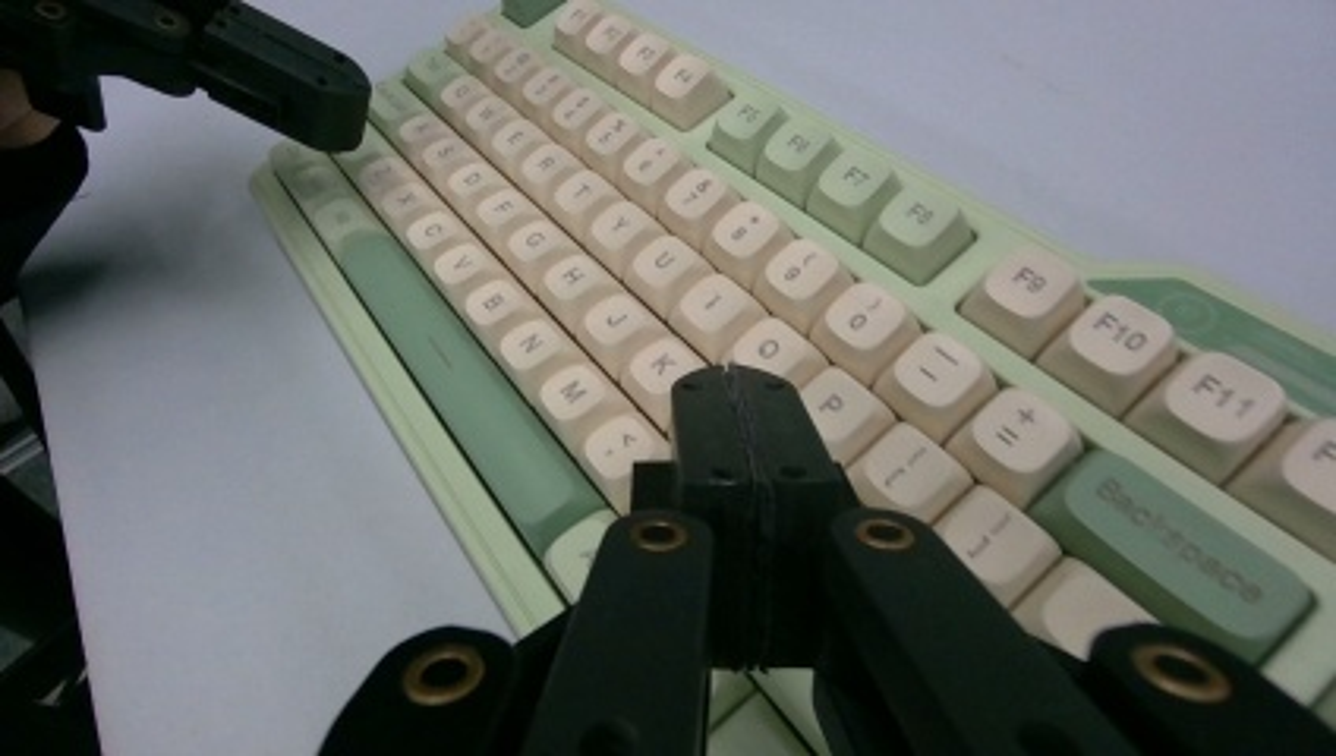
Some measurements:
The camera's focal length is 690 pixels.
In the real world, how wide is the space bar, in centimetres? Format: JSON
=> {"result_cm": 1.6}
Which object lies further away from the lens, the keyboard or the space bar? Format: JSON
=> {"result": "keyboard"}
